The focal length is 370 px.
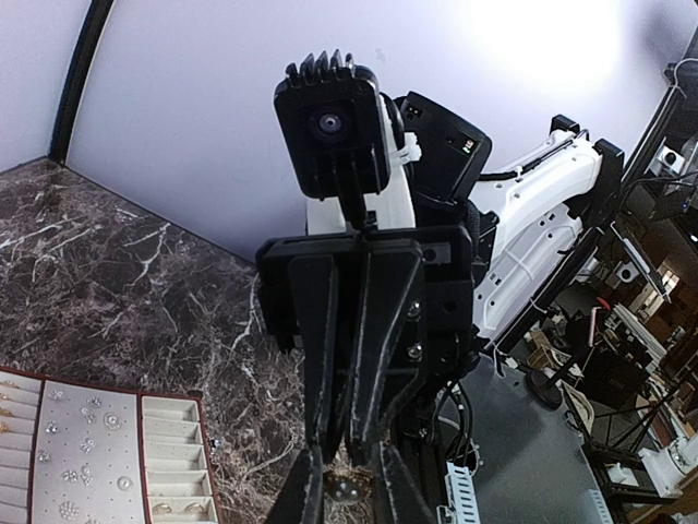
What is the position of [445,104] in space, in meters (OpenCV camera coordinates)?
(0.171, -0.257, 0.552)

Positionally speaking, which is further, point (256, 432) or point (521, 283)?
point (521, 283)

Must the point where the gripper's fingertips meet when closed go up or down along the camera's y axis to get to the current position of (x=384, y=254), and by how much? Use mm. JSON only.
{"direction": "up", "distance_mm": 57}

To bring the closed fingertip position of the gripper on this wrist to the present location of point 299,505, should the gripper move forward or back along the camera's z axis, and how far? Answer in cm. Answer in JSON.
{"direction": "back", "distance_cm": 2.9}

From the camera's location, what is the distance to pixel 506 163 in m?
0.59

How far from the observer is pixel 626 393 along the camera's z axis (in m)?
2.67

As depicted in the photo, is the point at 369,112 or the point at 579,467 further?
the point at 579,467

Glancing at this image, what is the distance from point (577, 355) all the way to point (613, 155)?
1.672 feet

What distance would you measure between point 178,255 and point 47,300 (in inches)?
8.73

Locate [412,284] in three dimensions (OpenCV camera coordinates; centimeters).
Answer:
(2.7, 0.8, 13.5)

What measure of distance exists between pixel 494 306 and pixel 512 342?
377 mm

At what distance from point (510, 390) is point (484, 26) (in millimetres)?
677

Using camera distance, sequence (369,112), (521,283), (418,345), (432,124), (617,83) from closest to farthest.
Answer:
1. (369,112)
2. (418,345)
3. (432,124)
4. (521,283)
5. (617,83)

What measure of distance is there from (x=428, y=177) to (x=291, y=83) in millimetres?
124

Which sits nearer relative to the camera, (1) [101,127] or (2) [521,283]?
(2) [521,283]

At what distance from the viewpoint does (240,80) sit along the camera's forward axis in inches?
21.54

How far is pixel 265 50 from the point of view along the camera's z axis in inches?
20.64

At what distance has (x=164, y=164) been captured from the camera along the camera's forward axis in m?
0.61

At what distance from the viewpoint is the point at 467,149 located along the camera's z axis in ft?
0.68

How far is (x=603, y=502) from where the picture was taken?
48.4cm

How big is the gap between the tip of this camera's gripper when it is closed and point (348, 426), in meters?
0.01

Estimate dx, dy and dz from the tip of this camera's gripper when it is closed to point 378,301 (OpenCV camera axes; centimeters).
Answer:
(1.1, -4.1, 3.8)

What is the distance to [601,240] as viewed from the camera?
0.62 m

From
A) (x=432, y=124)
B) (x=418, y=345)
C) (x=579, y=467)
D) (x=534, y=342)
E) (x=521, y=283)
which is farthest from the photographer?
(x=534, y=342)

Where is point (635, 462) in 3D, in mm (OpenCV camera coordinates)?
(716, 480, 617)

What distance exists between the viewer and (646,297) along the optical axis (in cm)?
375.0

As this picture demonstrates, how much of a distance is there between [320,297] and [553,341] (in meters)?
3.55
